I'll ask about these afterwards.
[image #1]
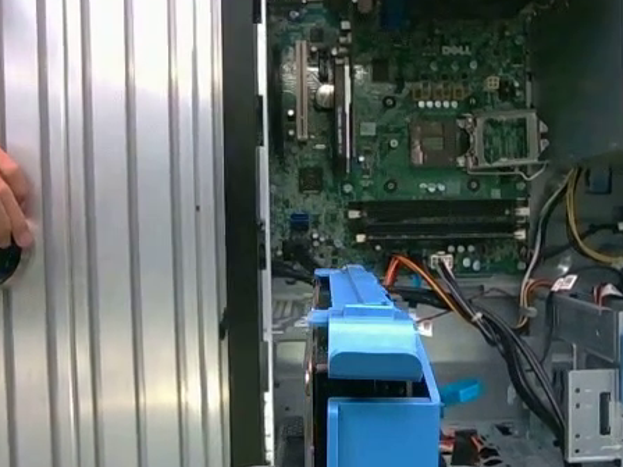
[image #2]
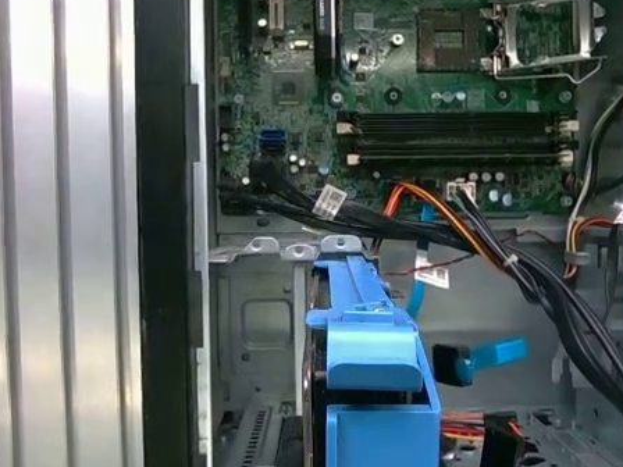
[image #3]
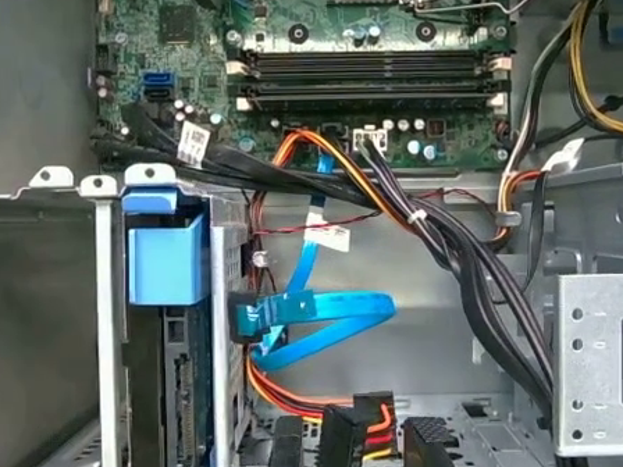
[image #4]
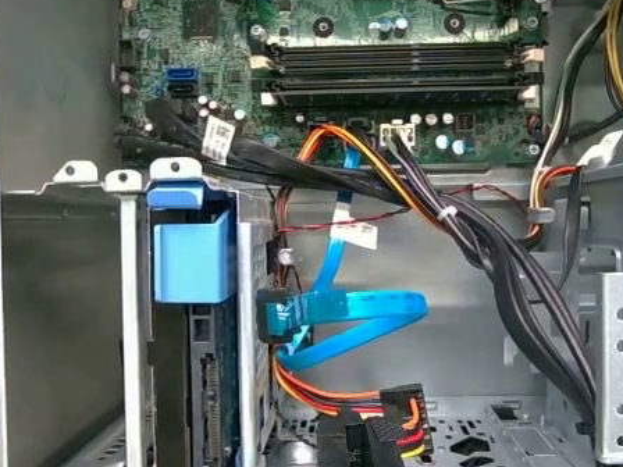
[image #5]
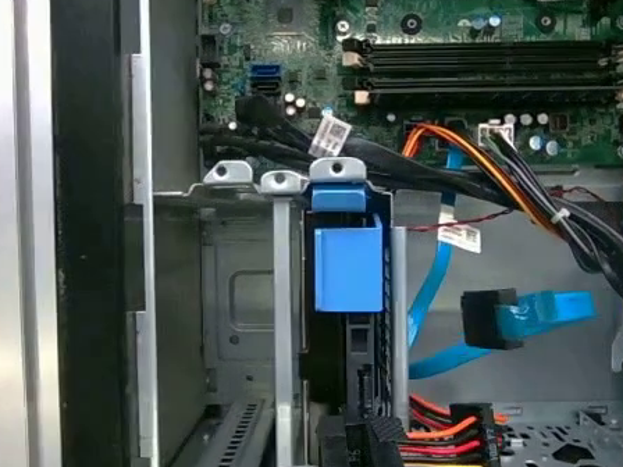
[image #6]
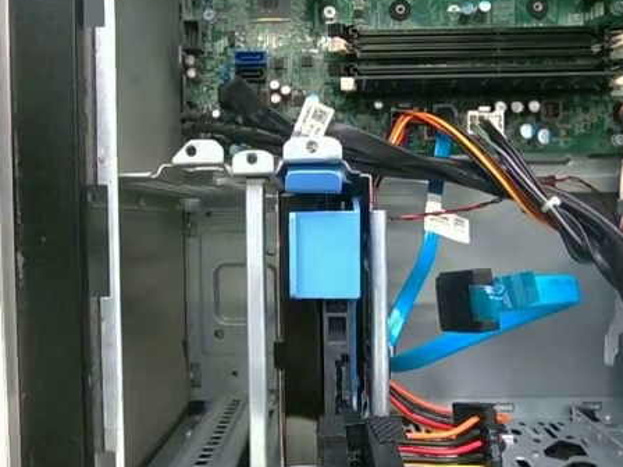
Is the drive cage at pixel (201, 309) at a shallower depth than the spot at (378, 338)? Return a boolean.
false
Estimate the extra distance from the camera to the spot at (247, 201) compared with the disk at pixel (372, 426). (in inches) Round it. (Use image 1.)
about 9in
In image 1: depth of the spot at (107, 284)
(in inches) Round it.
about 20in
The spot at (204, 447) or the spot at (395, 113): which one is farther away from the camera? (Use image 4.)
the spot at (395, 113)
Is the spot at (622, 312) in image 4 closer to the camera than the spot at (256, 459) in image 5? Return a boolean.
true
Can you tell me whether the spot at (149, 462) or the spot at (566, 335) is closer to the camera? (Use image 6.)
the spot at (149, 462)
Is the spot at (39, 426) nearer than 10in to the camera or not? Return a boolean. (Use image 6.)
true
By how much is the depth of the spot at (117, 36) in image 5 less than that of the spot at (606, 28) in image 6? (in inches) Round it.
5in
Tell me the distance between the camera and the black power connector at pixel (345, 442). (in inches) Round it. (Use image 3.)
about 6in
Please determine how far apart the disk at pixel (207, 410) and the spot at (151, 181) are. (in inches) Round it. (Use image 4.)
about 3in
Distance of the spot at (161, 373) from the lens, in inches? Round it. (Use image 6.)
about 10in
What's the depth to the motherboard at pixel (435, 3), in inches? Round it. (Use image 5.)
about 12in
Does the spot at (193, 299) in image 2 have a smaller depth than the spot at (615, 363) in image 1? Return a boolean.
true
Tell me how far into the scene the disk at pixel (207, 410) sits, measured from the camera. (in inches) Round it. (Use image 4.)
about 7in
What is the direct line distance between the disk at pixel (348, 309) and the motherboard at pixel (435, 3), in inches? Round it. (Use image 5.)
about 8in
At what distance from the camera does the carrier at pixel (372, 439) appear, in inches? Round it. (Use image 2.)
about 4in
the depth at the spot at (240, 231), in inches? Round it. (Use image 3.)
about 9in
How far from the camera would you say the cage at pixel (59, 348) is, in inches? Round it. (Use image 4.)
about 10in
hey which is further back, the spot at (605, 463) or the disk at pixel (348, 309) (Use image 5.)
the spot at (605, 463)
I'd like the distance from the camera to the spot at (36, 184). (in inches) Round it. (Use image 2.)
about 16in
